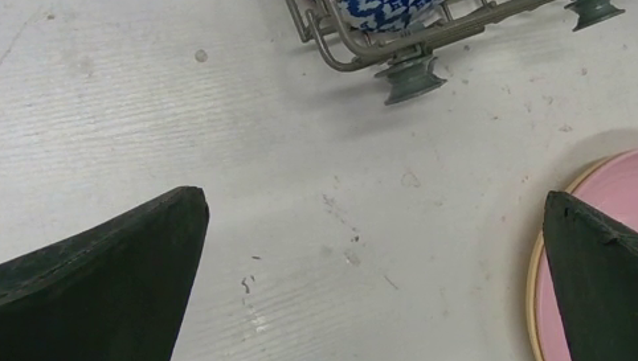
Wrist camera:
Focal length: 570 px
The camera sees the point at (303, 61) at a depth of 34cm.
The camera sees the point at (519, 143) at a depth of 37cm.
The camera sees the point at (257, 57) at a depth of 33cm.
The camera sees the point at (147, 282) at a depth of 12cm.
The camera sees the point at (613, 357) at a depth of 10cm.
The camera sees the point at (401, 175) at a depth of 35cm.
